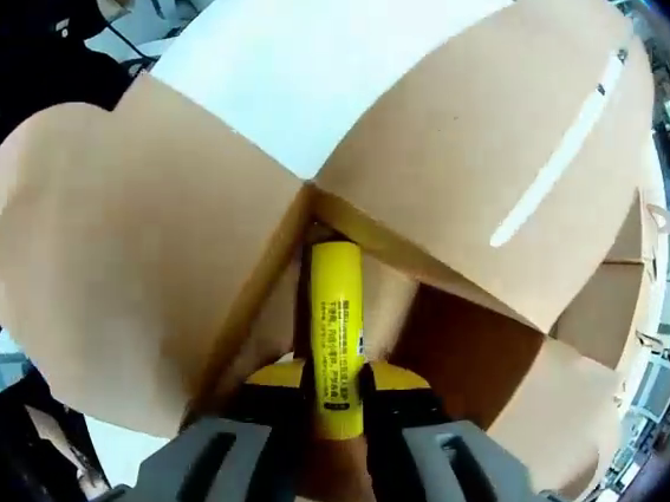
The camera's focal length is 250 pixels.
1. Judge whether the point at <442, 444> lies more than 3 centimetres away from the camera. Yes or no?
yes
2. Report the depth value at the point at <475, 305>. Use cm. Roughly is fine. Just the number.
10
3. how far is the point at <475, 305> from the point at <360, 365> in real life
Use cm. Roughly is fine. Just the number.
6
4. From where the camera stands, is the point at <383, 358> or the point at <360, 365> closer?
point at <360, 365>
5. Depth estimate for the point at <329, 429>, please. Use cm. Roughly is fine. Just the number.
10
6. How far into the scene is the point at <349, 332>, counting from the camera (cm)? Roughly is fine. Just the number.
10
